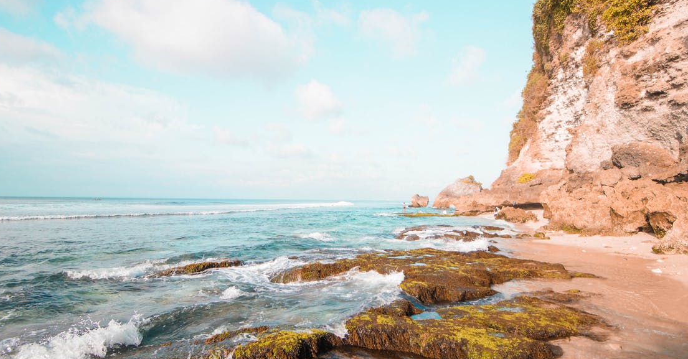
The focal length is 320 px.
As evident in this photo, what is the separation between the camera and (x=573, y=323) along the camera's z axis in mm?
6334

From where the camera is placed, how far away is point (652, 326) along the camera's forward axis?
6185mm

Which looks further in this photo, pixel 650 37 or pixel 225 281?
pixel 650 37

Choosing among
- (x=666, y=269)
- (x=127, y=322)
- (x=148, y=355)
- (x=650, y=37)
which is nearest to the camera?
(x=148, y=355)

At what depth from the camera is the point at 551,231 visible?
20648 mm

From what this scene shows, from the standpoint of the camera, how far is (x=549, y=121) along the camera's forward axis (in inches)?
1316

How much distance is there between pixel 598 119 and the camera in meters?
23.2

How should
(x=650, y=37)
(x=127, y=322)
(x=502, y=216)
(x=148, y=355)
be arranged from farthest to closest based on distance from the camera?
(x=502, y=216) > (x=650, y=37) > (x=127, y=322) > (x=148, y=355)

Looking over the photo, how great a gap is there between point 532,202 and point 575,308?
30372 mm

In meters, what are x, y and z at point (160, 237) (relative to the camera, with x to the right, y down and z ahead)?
(-12.59, 4.00, 21.86)

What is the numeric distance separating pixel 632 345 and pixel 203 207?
264 feet

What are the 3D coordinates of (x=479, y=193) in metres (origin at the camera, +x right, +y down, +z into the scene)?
(18.77, 1.99, 44.39)

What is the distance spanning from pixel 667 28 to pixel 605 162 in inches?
331

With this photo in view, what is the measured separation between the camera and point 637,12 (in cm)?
2078

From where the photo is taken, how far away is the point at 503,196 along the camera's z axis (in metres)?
38.2

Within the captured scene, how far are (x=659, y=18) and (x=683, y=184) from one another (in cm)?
1217

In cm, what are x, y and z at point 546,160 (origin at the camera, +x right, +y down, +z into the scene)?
(2191, -203, 3454)

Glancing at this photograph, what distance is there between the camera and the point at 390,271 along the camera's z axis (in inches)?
429

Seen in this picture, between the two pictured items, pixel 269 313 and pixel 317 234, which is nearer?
pixel 269 313

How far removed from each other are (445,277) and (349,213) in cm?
4697

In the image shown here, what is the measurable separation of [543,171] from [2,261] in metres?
41.7

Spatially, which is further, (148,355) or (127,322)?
(127,322)

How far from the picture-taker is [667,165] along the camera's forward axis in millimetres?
16895
